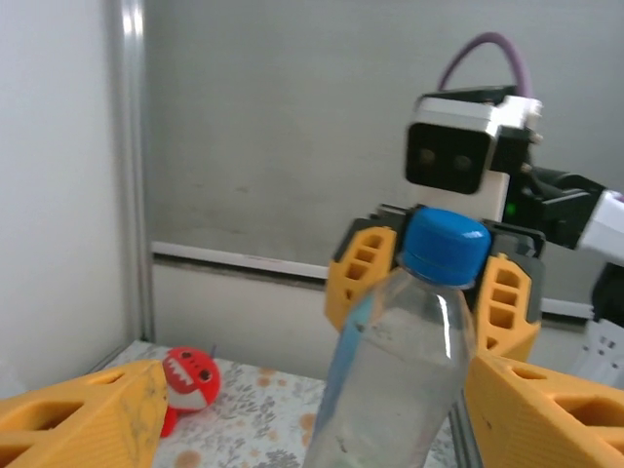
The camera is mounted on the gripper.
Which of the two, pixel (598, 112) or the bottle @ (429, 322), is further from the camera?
pixel (598, 112)

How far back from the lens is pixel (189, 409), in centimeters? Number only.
67.5

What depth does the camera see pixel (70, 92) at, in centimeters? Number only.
70.5

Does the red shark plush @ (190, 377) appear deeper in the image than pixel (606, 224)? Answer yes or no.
Yes.

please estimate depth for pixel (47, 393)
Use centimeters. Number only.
7.4

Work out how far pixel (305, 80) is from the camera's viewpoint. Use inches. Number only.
30.0

